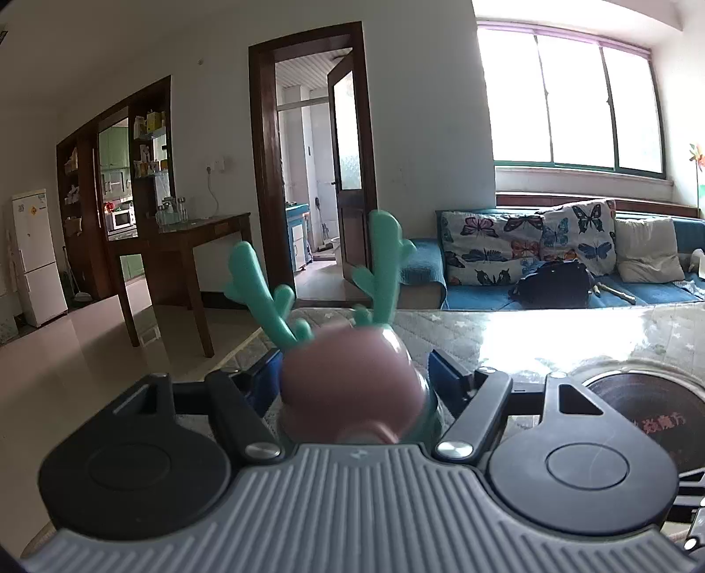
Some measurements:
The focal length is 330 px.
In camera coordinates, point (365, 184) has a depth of 2.27 meters.
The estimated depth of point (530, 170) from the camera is 2.52 meters.
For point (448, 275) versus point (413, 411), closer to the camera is point (413, 411).
